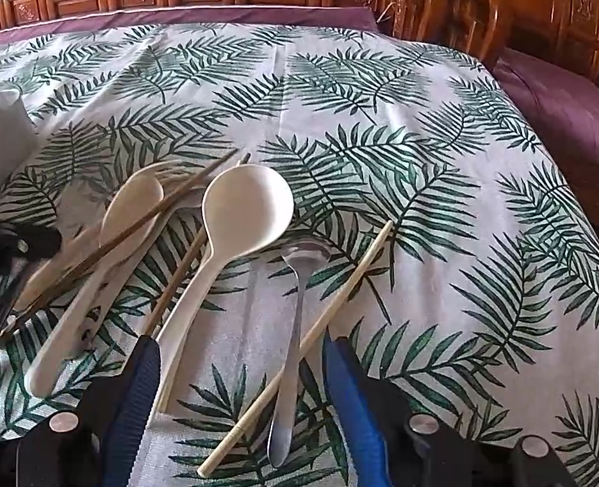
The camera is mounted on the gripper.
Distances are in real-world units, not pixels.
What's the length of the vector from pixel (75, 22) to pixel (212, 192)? about 1177 mm
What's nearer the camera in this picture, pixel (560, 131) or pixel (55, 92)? pixel (55, 92)
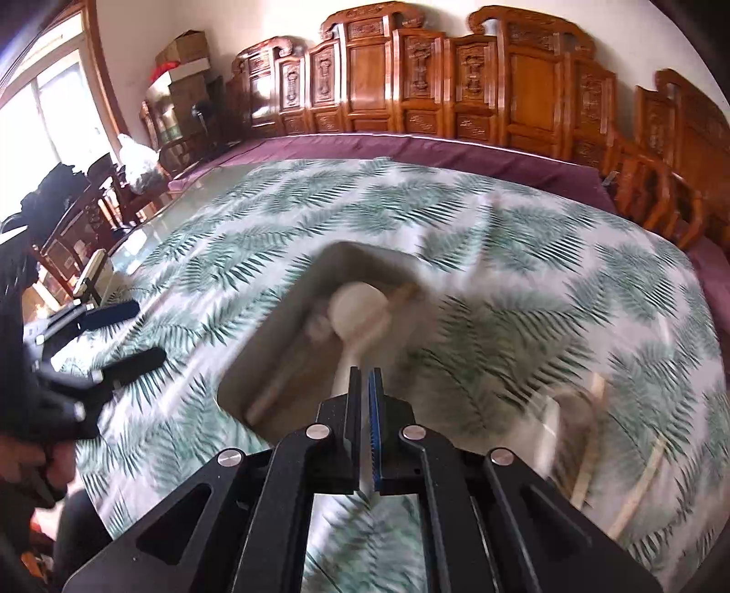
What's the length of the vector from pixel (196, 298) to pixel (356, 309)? about 254 mm
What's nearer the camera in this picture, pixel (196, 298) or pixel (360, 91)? pixel (196, 298)
